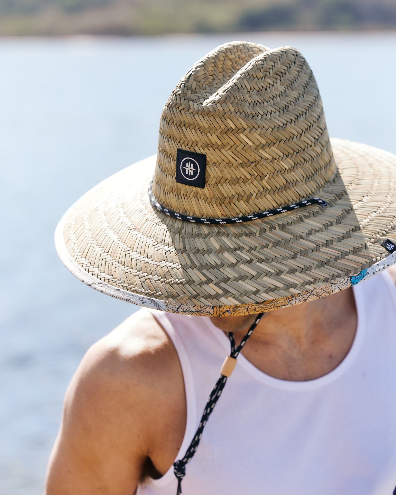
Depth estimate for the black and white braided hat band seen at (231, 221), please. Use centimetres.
88.1 cm.
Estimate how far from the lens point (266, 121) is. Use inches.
34.3 in.
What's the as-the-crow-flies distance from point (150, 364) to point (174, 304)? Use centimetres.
12.8 cm.
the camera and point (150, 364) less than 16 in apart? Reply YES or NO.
NO.
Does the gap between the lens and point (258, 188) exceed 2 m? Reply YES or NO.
NO.
